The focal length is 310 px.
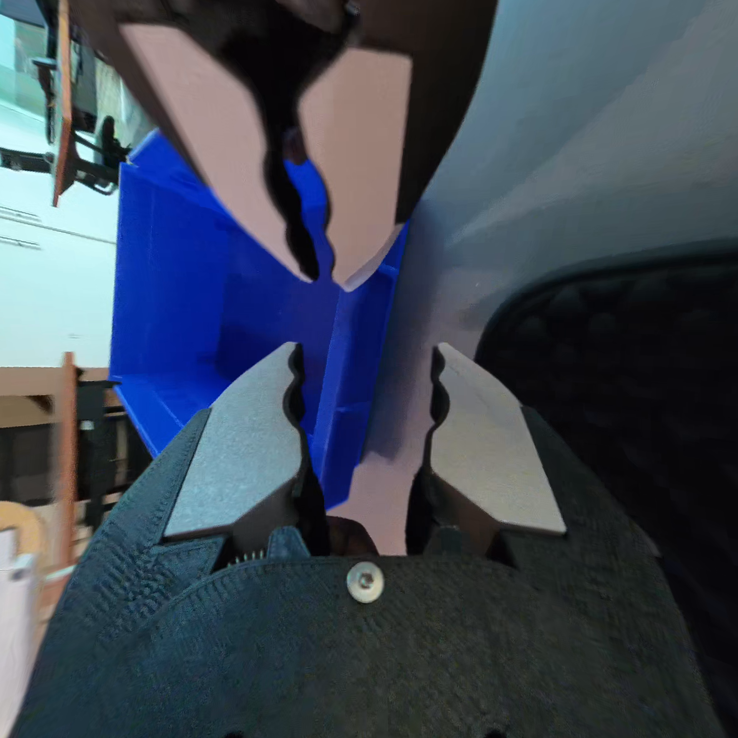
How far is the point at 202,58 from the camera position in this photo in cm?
7.3

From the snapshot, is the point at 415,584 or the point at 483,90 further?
the point at 483,90

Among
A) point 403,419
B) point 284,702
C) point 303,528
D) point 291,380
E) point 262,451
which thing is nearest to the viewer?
point 284,702

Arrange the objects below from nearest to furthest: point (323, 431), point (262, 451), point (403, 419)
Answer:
point (262, 451) → point (323, 431) → point (403, 419)

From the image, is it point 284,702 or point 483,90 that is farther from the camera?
point 483,90

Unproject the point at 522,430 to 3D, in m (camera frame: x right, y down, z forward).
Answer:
(0.041, 0.016, 0.083)

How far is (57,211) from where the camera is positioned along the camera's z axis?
371.0 centimetres

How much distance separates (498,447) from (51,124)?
297.1 cm

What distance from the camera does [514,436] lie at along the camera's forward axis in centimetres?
8.1

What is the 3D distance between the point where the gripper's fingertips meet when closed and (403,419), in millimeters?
69

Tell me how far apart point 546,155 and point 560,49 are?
4.5cm

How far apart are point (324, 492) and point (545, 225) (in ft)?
0.578

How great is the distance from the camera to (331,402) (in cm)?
16.6

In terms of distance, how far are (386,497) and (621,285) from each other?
16.7 centimetres

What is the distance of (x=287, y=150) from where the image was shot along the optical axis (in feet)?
0.398

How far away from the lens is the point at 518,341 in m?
0.132

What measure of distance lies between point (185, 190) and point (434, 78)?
0.337m

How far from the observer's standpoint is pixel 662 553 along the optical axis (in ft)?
0.330

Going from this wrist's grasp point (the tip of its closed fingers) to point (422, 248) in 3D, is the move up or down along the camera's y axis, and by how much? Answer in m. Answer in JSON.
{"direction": "up", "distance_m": 0.063}

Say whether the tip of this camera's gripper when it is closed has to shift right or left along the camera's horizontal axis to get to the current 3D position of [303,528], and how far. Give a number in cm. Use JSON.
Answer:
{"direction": "left", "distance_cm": 3.0}

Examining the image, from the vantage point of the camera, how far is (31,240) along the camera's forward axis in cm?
350.3

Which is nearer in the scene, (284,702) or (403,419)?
(284,702)

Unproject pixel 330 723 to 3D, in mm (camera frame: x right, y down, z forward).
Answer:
(-5, 42, 37)

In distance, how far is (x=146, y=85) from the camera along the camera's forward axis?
0.265ft

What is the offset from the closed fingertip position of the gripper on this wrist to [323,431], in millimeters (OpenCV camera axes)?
(-25, 44, 27)

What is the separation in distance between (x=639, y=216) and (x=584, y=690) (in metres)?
0.149

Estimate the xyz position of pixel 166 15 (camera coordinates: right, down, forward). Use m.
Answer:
(-0.045, -0.078, 0.068)
